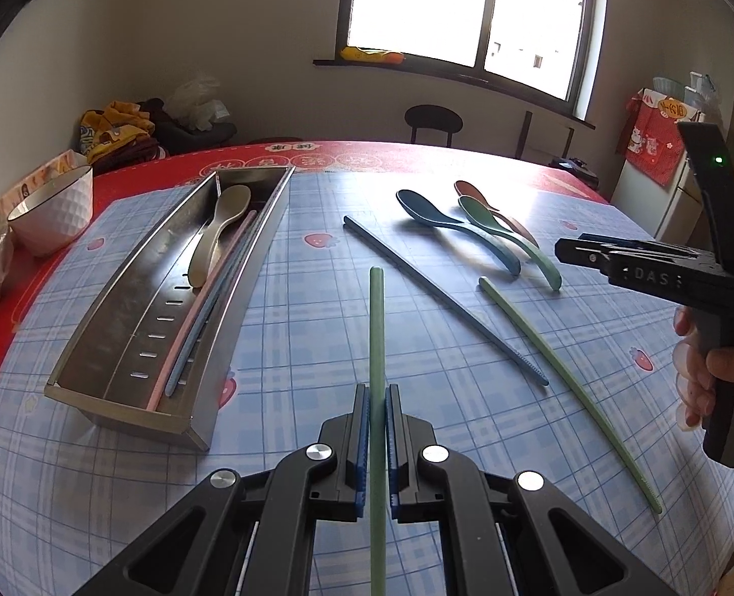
Which is the closer of the two, the spot at pixel 630,298 or the spot at pixel 533,103?
A. the spot at pixel 533,103
B. the spot at pixel 630,298
=> B
what depth is the spot at pixel 507,109 at
A. 29.9cm
B. 59.9cm
C. 120.1cm
=> C
what depth is the spot at pixel 145,469 at
A. 29.6cm
B. 6.4cm
C. 17.7cm
D. 10.6cm
=> D
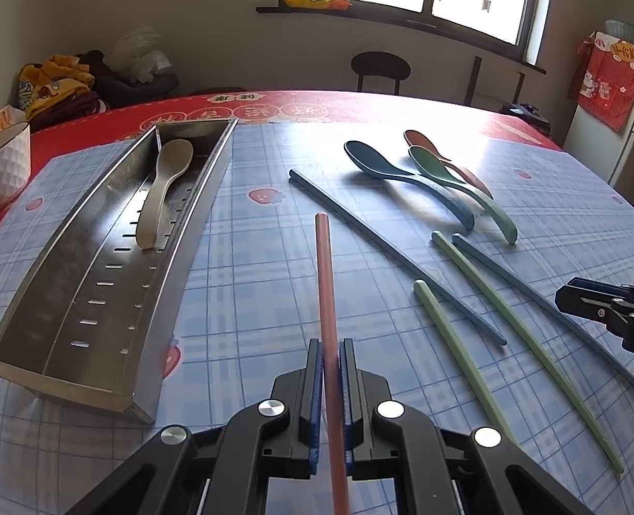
Which is the closer of the two, the spot at pixel 524,389 or the spot at pixel 148,30?
A. the spot at pixel 524,389
B. the spot at pixel 148,30
=> A
what depth is the spot at pixel 373,266 at
A. 38.6cm
B. 72.8cm
C. 20.5cm
D. 10.9cm
=> C
what depth is the spot at pixel 185,350 at
A. 3.8cm
B. 14.9cm
C. 1.9cm
D. 7.5cm
=> B
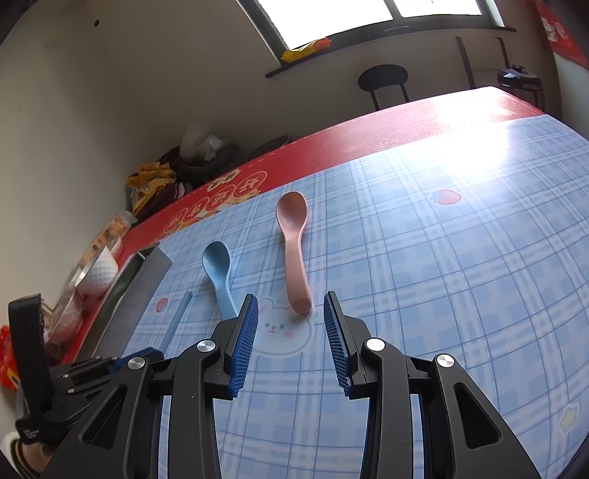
Which is the closer of the two, the spot at pixel 178,305 or the spot at pixel 143,85?
A. the spot at pixel 143,85
B. the spot at pixel 178,305
=> B
what depth is the spot at pixel 121,352 at
A. 14.5cm
B. 22.9cm
=> B
what depth is the spot at pixel 308,133 at
A. 52.3cm
B. 113.0cm
=> B
